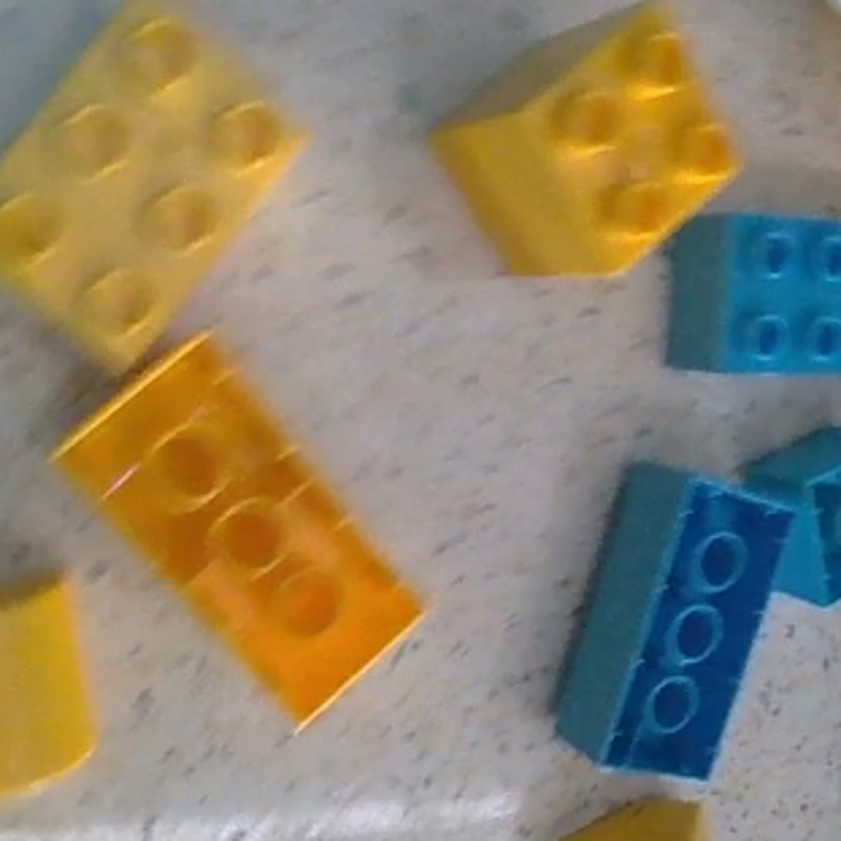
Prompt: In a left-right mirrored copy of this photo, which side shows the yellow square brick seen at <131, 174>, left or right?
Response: Right.

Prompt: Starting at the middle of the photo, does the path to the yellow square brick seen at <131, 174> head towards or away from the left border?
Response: Towards.

